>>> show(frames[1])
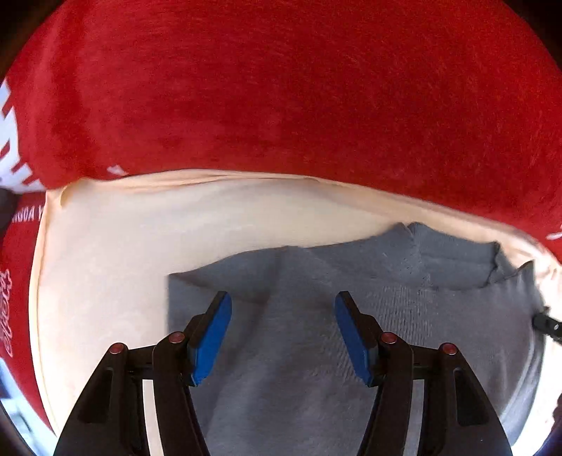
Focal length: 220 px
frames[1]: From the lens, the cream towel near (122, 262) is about 0.160 m away.
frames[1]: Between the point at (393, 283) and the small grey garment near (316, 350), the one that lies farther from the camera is the point at (393, 283).
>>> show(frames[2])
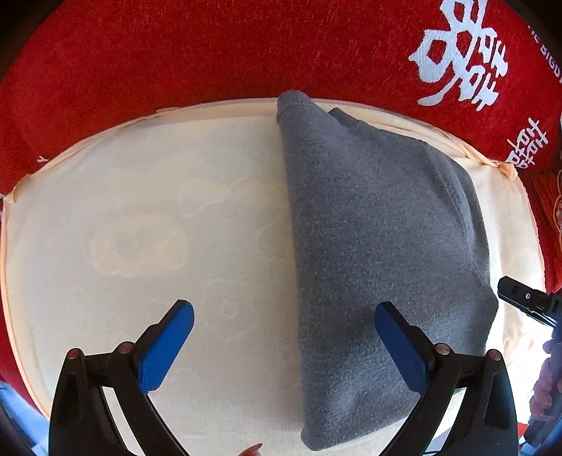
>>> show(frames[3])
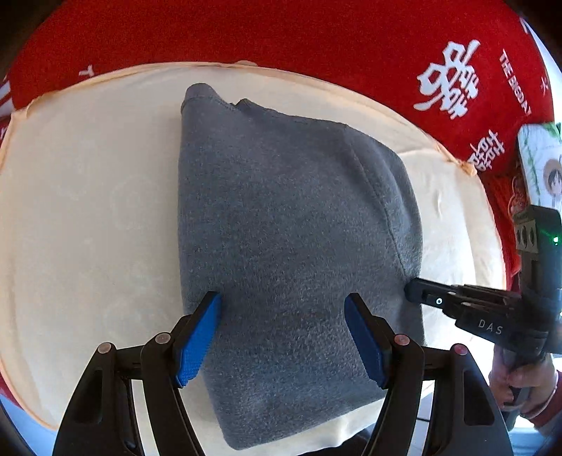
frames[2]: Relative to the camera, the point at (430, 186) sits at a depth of 0.156 m.
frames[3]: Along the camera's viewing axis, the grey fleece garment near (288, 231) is 0.123 m out.
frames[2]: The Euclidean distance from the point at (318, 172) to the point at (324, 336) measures 0.104 m.
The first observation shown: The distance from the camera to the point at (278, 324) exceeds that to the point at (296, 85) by 0.044 m.
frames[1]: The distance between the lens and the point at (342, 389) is 0.106 m.
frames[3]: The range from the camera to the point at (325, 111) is 0.246 m.
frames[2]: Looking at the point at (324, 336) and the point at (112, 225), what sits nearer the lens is the point at (324, 336).
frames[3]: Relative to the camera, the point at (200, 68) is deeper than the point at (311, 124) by 0.040 m.
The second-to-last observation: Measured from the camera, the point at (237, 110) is 0.196 m away.
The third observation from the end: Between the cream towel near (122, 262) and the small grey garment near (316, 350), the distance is 0.180 m.
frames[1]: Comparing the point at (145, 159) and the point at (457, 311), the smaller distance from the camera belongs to the point at (457, 311).
